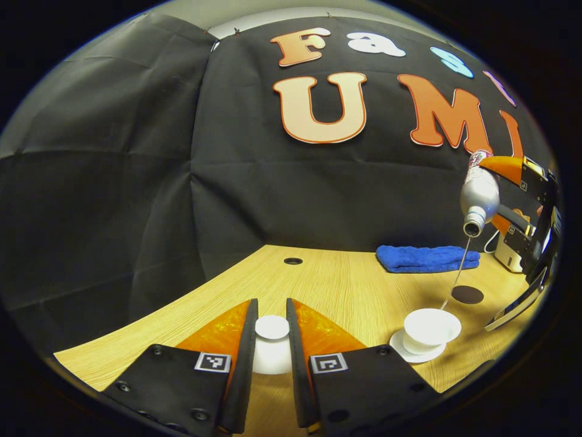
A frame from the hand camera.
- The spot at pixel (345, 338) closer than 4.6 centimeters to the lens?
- no
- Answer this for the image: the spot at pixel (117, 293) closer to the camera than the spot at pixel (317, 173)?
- yes
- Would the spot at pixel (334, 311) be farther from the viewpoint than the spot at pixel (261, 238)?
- no
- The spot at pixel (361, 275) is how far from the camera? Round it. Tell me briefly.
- About 46 centimeters.
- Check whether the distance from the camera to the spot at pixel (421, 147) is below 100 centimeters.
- yes
